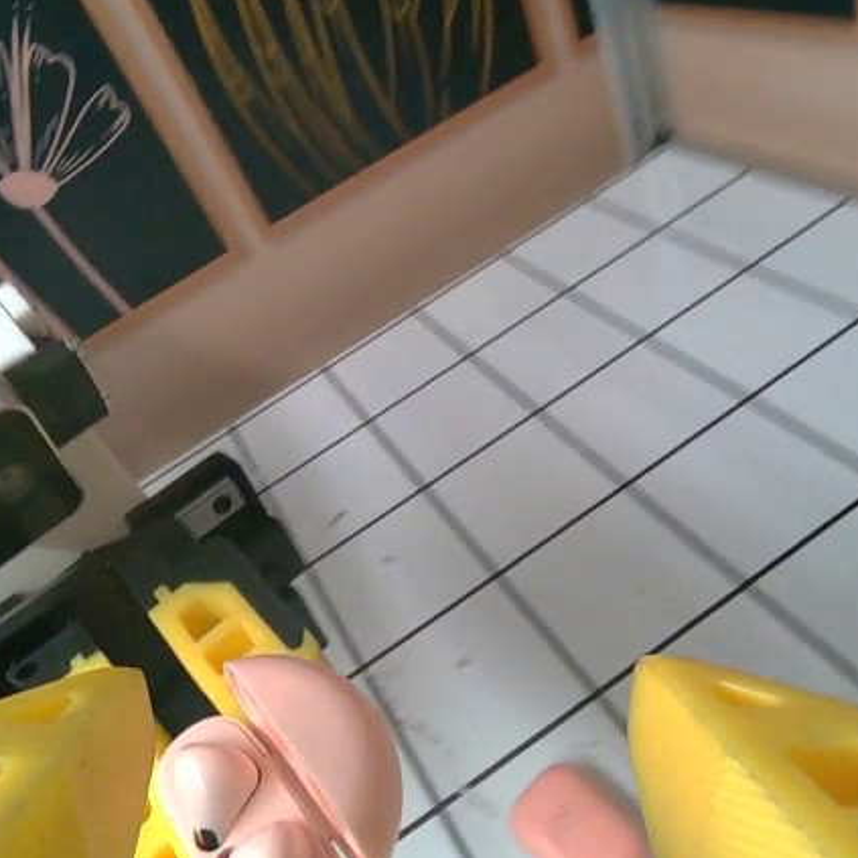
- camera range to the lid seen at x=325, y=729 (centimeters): 13.4
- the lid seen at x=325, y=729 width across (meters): 0.017
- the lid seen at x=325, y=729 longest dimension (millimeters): 37
